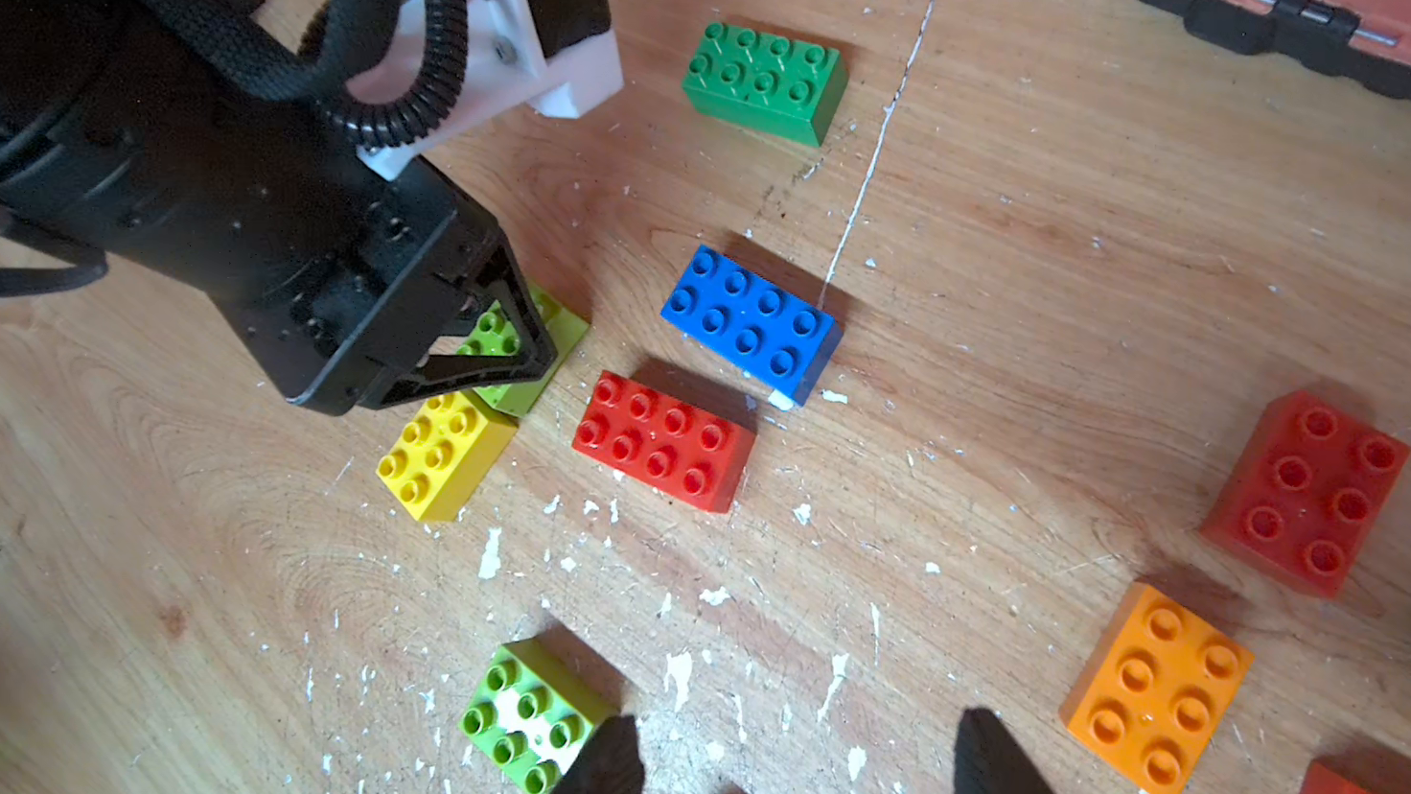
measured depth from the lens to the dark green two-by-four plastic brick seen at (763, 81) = 266 mm
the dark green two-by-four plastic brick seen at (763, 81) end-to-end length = 66 mm
